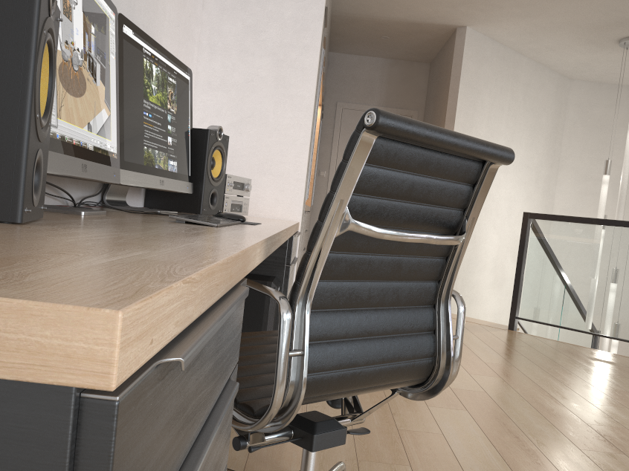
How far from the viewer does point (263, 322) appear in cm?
250

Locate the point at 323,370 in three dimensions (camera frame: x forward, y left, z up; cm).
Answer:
(124, -2, -26)

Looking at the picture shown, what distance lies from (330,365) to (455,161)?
0.48 meters

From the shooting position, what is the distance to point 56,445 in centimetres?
34

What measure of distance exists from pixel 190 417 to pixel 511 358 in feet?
13.2

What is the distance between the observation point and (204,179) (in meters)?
2.53

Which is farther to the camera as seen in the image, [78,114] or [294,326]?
[78,114]

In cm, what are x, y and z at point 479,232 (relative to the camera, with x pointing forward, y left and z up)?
(679, -170, 3)

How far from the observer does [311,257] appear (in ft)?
3.82

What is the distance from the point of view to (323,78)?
17.8ft

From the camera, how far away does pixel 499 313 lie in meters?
7.27

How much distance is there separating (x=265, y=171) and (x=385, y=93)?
485 cm

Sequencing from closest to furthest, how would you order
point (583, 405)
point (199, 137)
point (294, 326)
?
point (294, 326)
point (199, 137)
point (583, 405)

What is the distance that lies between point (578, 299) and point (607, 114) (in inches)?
141

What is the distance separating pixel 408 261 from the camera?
138 centimetres

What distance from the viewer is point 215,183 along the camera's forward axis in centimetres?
262

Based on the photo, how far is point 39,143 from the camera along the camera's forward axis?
3.14ft

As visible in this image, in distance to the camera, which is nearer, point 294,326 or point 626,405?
point 294,326

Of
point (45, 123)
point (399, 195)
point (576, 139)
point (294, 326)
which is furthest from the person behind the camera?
point (576, 139)

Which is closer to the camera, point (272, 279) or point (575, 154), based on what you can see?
point (272, 279)

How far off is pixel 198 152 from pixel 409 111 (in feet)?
18.6

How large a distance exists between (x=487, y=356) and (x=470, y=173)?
3093mm

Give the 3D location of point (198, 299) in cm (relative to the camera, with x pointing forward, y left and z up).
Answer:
(56, 10, -5)
